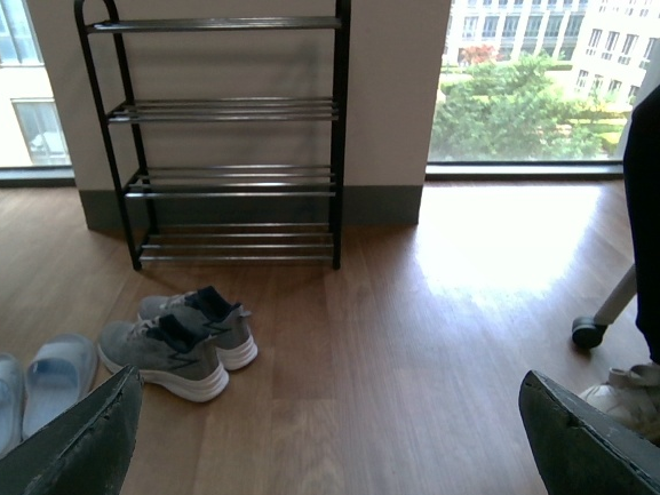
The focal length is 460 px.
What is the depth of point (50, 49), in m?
1.051
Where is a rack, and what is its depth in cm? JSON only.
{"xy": [302, 239], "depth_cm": 123.7}
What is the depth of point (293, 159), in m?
1.199
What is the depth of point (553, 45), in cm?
149.4
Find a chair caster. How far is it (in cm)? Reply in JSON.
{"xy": [587, 334], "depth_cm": 85.3}
